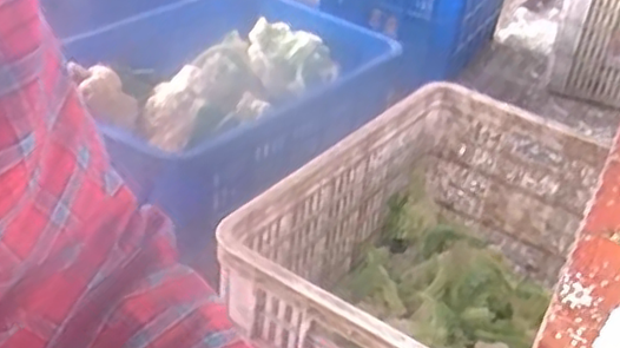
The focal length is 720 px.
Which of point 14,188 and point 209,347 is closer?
point 14,188

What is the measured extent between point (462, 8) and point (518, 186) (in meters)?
0.71

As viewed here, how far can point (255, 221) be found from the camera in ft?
2.54

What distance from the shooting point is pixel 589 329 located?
557 mm

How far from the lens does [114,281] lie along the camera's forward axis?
315 mm

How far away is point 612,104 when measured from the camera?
5.694ft

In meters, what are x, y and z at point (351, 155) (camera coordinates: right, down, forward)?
(0.053, -0.022, 0.909)

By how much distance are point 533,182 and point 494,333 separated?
0.24m

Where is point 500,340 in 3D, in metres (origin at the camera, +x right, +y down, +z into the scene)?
(0.254, 0.221, 0.928)

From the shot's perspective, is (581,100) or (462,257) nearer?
(462,257)

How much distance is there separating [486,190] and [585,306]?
1.707 ft

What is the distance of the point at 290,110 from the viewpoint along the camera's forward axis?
1127 millimetres

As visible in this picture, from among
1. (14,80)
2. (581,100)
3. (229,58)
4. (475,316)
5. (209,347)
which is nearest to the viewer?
(14,80)

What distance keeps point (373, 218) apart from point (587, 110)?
96.1cm

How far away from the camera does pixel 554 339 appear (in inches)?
21.54

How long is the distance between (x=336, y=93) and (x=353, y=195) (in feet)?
0.89

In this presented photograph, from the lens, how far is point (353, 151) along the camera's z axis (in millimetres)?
910

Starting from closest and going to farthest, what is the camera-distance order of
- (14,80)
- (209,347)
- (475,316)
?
(14,80) < (209,347) < (475,316)

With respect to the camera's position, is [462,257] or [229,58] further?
[229,58]

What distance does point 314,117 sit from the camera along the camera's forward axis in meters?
1.12

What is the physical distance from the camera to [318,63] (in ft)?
3.95

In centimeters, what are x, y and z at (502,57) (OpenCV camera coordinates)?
(52.8, -31.3, 199.5)

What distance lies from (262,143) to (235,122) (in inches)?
2.36
